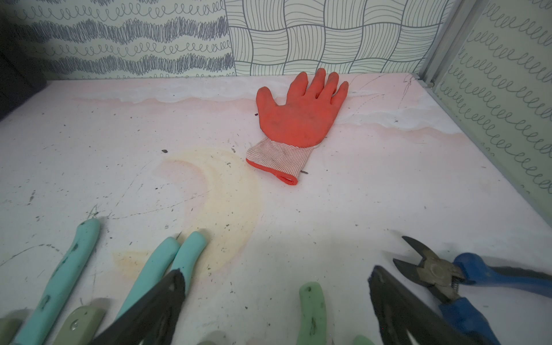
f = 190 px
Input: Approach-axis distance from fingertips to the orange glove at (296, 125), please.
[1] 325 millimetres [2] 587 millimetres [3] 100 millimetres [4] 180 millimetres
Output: [4]
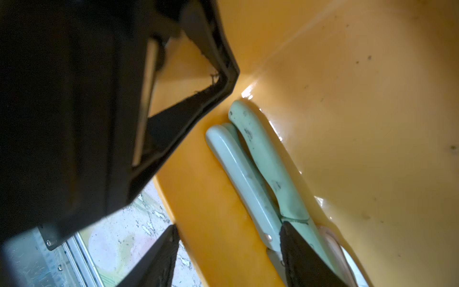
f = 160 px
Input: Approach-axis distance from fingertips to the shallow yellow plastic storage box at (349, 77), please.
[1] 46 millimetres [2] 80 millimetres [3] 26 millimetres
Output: [1]
